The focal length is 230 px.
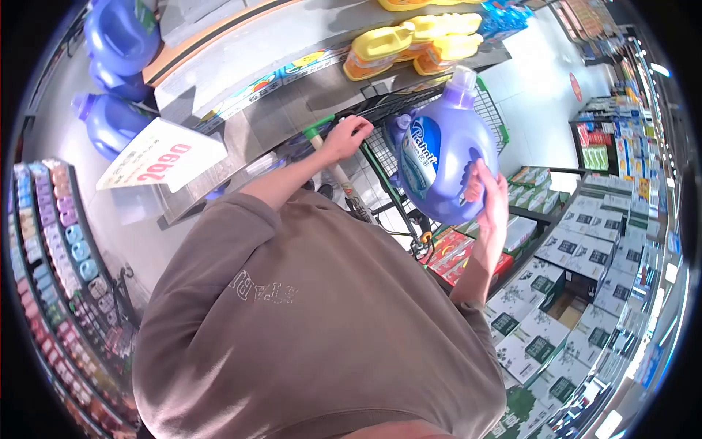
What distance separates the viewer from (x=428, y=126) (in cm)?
36.4

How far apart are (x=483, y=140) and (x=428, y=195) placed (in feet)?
0.519

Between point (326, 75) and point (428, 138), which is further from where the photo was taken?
point (326, 75)

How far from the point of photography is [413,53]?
521 millimetres

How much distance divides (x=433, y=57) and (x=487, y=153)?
0.397m

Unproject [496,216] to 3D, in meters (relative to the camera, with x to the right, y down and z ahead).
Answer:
(0.222, -0.002, 0.299)

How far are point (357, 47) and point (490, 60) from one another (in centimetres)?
71.1

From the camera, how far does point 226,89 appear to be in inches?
13.61

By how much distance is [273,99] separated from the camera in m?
0.538

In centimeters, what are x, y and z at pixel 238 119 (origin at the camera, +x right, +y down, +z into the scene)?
(-32.1, -27.1, 52.8)

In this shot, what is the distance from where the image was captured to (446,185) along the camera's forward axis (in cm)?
38.2

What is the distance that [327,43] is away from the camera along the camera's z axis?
0.400 meters

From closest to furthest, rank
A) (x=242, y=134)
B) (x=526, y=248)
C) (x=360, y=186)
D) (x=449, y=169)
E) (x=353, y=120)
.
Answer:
(x=449, y=169) → (x=353, y=120) → (x=242, y=134) → (x=526, y=248) → (x=360, y=186)

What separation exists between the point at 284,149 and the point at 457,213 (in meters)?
0.765

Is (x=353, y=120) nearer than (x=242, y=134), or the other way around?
(x=353, y=120)

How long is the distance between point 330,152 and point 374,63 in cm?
26.9

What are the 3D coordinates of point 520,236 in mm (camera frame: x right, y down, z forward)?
(956, 111, 1028)

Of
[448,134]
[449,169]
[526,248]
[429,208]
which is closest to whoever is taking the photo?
[448,134]

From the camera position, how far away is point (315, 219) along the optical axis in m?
0.411

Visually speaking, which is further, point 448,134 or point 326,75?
point 326,75

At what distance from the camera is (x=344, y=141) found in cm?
45.6

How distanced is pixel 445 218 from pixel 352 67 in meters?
0.444

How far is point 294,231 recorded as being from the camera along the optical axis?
353 millimetres
